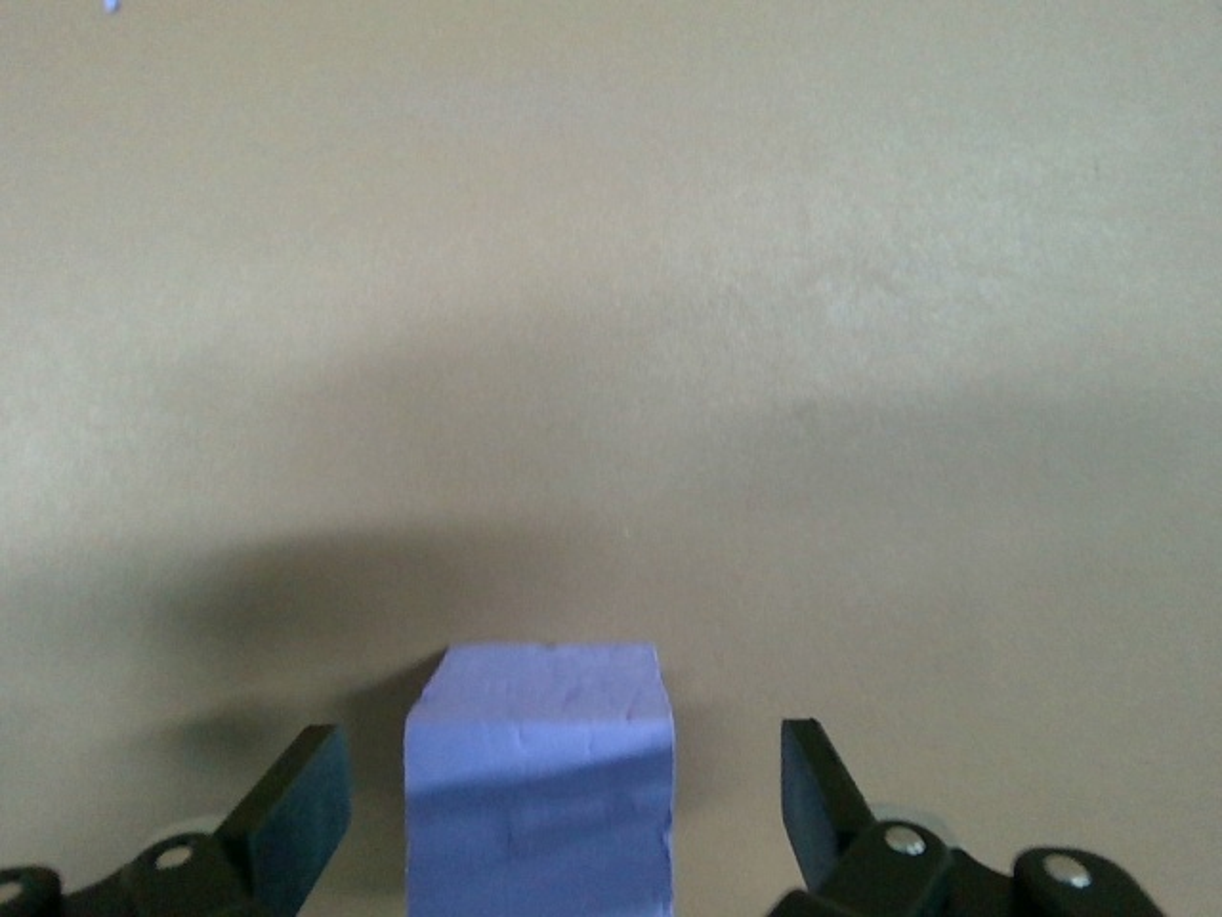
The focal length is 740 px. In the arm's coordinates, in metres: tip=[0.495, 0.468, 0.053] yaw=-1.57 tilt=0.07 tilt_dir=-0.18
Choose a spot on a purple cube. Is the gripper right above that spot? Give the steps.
Purple cube: pixel (539, 784)
Spot straight below the gripper: (566, 730)
Offset right in the picture ≈ -0.006 m
Offset up in the picture ≈ -0.009 m
Picture right, in the arm's axes = (cos(yaw), sin(yaw)) = (cos(-1.57), sin(-1.57)) = (0.001, -1.000)
Picture up, in the arm's axes = (-sin(yaw), cos(yaw)) = (1.000, 0.001)
Move = offset right · picture right + offset up · picture up = -0.006 · (0.001, -1.000) + (-0.009) · (1.000, 0.001) = (-0.009, 0.006) m
New position = tip + move = (0.495, 0.468) + (-0.009, 0.006) = (0.486, 0.474) m
Length of the move = √((-0.009)² + 0.006²) = 0.011 m
Lined up (within 0.02 m)? 0.011 < 0.02, so yes
